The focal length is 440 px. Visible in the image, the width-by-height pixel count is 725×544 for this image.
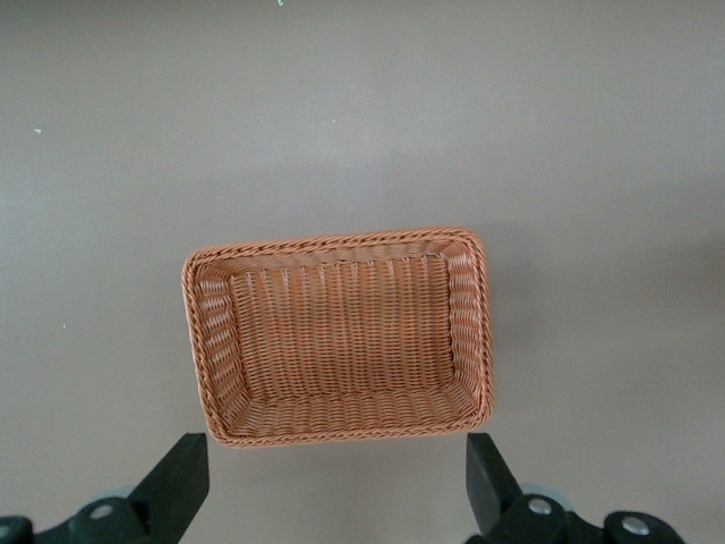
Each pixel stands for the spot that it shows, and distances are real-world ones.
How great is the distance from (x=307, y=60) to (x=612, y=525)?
0.537 m

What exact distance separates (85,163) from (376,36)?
38.7cm

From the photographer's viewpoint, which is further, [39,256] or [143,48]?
[39,256]

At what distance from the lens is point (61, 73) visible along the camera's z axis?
0.522 m

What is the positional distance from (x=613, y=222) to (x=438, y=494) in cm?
42.6

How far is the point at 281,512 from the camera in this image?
608 mm

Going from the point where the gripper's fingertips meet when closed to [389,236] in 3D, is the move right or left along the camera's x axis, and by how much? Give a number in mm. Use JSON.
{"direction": "right", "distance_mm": 36}

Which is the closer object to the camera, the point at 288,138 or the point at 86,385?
the point at 288,138

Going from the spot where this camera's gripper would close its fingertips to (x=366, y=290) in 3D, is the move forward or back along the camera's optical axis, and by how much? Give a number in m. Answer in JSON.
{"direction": "forward", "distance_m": 0.389}

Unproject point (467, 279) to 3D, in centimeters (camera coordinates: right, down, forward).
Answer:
(11.9, 0.3, 51.6)

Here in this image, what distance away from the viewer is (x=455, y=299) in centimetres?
54.4

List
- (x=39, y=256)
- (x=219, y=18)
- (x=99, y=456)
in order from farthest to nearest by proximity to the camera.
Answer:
(x=99, y=456)
(x=39, y=256)
(x=219, y=18)

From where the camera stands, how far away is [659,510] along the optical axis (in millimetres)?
598

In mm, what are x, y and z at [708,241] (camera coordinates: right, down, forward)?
(428, -44, 544)

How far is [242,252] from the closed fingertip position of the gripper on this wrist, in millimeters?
366

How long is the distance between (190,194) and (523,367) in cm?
47.8

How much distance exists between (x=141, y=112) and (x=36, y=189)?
16.6 centimetres

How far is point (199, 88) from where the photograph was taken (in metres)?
0.523

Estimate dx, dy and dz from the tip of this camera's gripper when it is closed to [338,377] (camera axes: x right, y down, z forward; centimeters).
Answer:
(-2.6, 6.9, 40.8)

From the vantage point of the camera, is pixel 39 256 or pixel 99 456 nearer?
pixel 39 256

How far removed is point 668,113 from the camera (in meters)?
0.522

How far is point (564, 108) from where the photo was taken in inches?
20.55

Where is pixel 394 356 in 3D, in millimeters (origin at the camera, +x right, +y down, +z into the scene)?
(37, 102, 566)

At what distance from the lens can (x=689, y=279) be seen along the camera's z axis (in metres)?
0.551

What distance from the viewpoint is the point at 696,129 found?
52.4 cm

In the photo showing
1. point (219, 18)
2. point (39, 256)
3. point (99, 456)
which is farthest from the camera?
point (99, 456)

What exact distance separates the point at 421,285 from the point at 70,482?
55.4 centimetres
